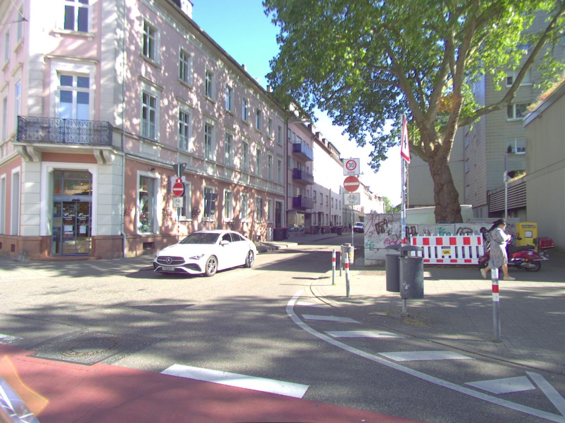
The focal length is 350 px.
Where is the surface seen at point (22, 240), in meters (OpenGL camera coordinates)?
(-9.76, -1.07, -13.04)

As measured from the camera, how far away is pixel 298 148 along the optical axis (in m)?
36.6

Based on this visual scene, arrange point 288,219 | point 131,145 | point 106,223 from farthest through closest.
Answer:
point 288,219 → point 131,145 → point 106,223

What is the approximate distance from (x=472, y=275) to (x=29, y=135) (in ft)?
51.8

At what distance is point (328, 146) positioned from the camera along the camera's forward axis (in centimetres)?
5625

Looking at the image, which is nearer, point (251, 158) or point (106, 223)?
point (106, 223)

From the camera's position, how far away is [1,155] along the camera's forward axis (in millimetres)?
16855

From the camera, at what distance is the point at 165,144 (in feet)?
56.8

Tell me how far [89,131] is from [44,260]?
16.5 feet

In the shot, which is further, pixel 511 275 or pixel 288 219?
pixel 288 219

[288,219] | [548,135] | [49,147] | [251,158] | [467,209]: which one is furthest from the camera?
[288,219]

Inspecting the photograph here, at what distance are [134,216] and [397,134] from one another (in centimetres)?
1886

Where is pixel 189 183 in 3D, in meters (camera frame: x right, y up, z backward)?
(-5.09, 1.49, -19.19)

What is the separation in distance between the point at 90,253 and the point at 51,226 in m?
2.07

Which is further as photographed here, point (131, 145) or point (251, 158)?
point (251, 158)

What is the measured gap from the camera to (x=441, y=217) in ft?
64.3

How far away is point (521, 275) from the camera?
31.3 ft

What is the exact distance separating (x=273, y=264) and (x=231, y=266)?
335 centimetres

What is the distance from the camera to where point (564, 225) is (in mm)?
15294

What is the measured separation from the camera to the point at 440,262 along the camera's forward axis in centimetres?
1151

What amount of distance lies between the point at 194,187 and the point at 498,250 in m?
15.0

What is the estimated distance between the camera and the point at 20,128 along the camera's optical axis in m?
12.7

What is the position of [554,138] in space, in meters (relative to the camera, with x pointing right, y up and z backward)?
(12.35, 3.23, -16.22)
